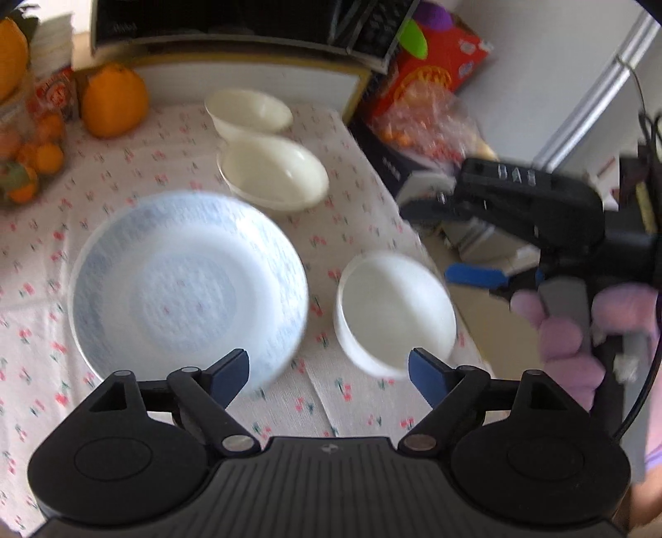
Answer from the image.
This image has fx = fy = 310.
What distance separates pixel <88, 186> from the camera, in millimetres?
Roughly 233 millimetres.
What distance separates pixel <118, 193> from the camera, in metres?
It's roughly 0.246 metres from the lens.
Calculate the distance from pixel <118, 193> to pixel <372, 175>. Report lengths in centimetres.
Straight line: 30.5 centimetres.
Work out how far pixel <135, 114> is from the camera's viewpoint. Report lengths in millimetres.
Approximately 269 millimetres.
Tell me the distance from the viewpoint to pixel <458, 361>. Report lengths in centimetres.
Close to 27.8 centimetres.
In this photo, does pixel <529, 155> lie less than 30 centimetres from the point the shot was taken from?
no
